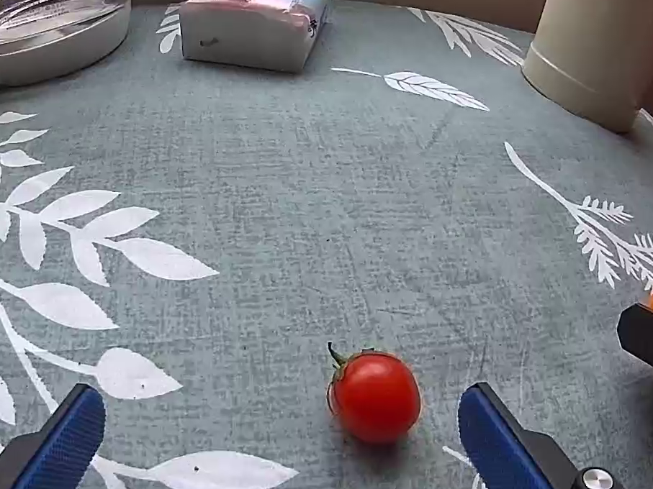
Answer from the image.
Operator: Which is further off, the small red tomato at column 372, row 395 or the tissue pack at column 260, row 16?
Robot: the tissue pack
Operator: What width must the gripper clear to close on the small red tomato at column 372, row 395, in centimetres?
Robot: 2.7 cm
